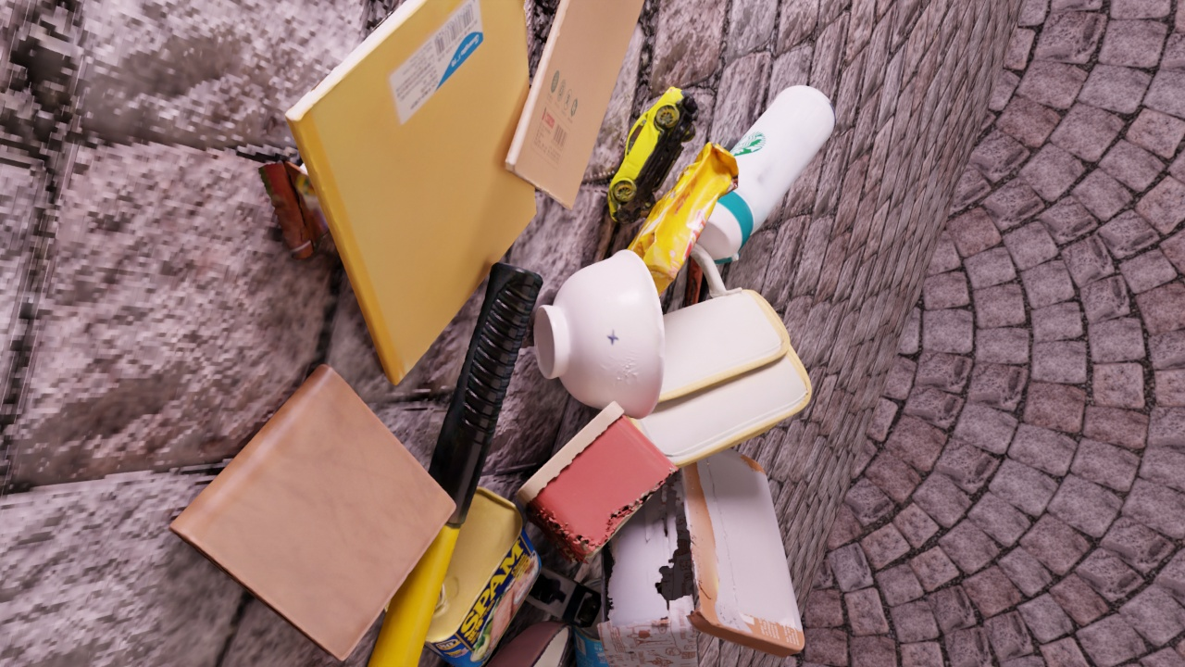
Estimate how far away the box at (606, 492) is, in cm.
58.8
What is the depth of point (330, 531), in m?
0.41
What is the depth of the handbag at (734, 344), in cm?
68.7
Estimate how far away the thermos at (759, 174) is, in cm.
78.3
